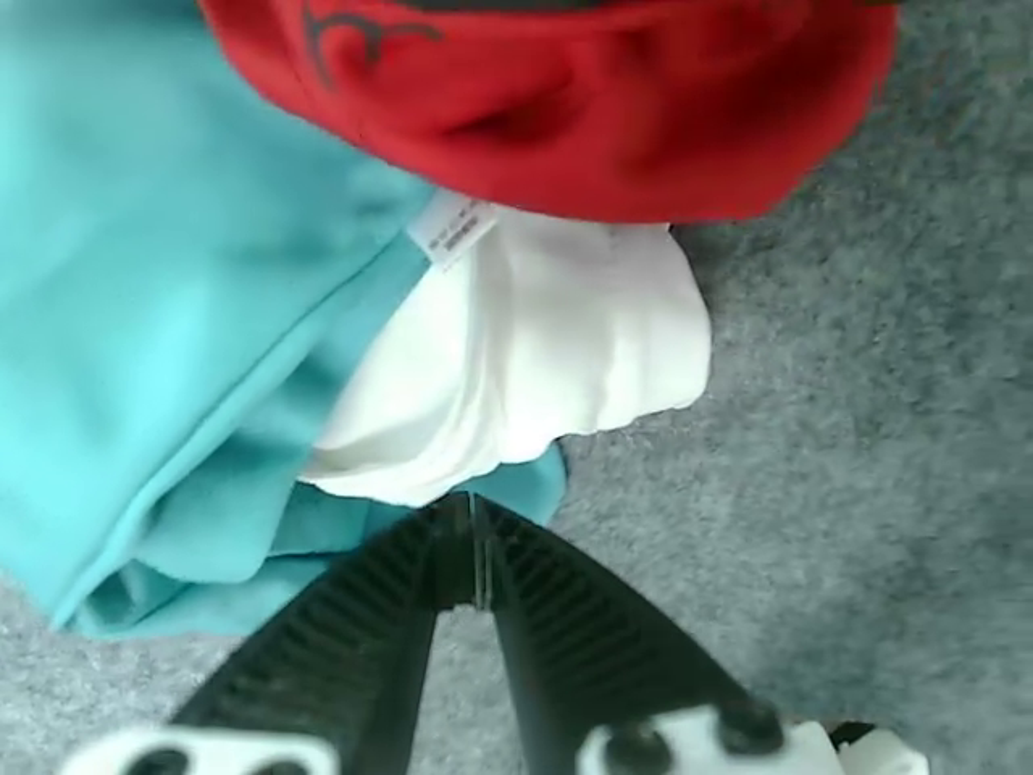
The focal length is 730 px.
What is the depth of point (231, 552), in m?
0.14
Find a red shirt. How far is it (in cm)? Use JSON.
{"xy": [581, 97], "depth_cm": 11.0}
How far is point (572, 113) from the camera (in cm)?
11.1
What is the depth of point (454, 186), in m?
0.12
